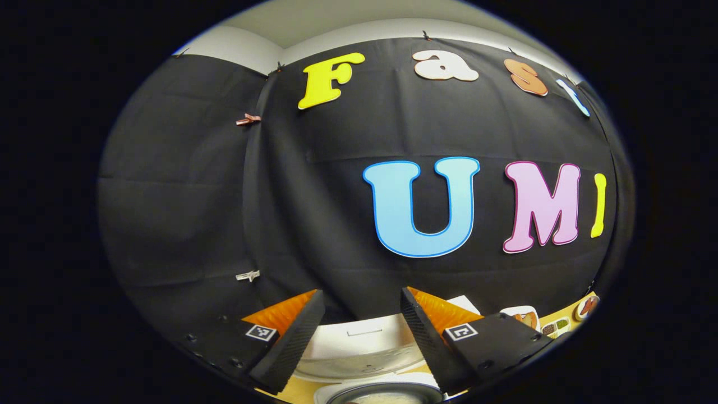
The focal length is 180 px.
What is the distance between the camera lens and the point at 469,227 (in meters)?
0.41

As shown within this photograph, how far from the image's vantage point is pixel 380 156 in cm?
48.7

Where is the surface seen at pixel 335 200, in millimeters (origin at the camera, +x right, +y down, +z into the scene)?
(-73, -17, 538)

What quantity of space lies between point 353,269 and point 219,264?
487 mm

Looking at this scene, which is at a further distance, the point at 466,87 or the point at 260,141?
the point at 260,141

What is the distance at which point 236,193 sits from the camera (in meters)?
0.56

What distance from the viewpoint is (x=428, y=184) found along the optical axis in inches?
17.61

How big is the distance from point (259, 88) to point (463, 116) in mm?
892

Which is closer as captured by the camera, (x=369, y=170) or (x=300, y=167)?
(x=369, y=170)

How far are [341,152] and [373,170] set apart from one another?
0.12m

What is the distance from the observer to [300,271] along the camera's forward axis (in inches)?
22.43

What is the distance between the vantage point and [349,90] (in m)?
0.49

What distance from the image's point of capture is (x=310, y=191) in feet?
1.82

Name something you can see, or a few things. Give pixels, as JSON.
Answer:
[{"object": "raised lid", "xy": [364, 348]}, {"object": "rice cooker", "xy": [382, 393]}]

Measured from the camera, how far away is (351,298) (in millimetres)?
507

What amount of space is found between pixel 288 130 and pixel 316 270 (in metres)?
0.57

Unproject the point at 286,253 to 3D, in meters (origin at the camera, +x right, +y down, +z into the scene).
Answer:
(-0.263, 0.194, 0.584)

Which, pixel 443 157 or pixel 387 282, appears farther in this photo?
pixel 387 282
